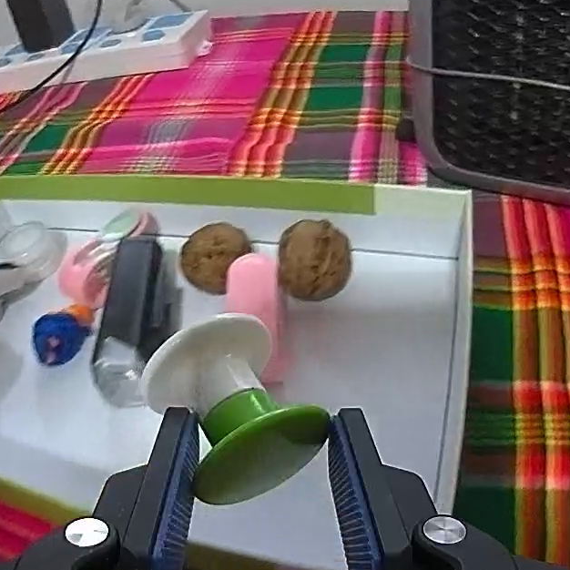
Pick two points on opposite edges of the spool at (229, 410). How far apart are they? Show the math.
Physical size ≈ 4.1 cm
Edge pixels: (175, 334), (281, 483)
Apparent size = √((281 − 175)² + (483 − 334)²) = 183 px
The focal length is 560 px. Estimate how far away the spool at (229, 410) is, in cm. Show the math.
Distance = focal length × physical size ÷ apparent size = 560 × 4.1 ÷ 183 = 12.5 cm
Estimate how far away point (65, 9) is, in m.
0.456
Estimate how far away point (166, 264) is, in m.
0.227
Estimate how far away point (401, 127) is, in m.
0.295
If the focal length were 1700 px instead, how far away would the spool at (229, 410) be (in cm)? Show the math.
Distance = focal length × physical size ÷ apparent size = 1700 × 4.1 ÷ 183 = 38.1 cm
